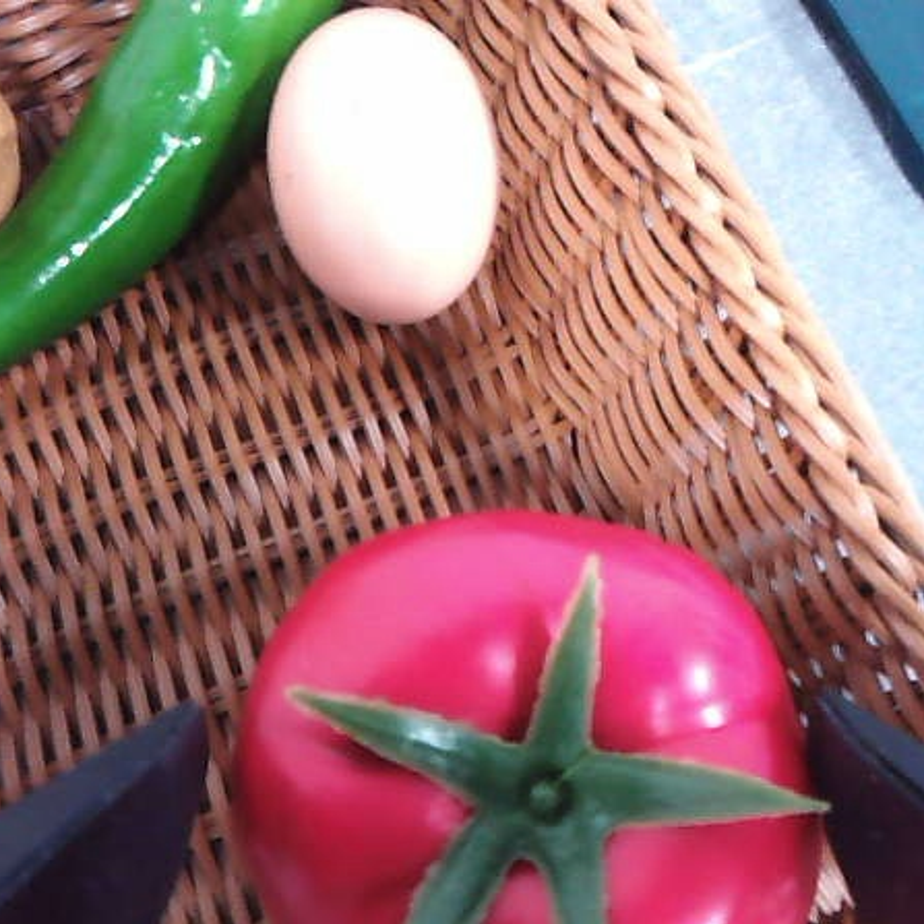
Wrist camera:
Along the gripper's pointing direction, how far is the fingertip plane from the wicker basket seen at (x=745, y=476)?
[1] 1.6 in
[2] 1.1 in
Answer: [1] 1.6 in
lateral offset of the wicker basket seen at (x=745, y=476) from the gripper fingers?
[1] left: 1.5 in
[2] right: 1.5 in
Answer: [2] right: 1.5 in
Euclidean distance, fingertips → the tomato seen at (x=528, y=767)?
[1] 1.0 in
[2] 0.5 in
[3] 4.8 in
[4] 2.2 in
Answer: [2] 0.5 in
In the gripper's frame, what's the up/down move from the current aim to the wicker basket seen at (x=745, y=476)?
[1] down: 0.8 in
[2] up: 0.8 in
Answer: [2] up: 0.8 in
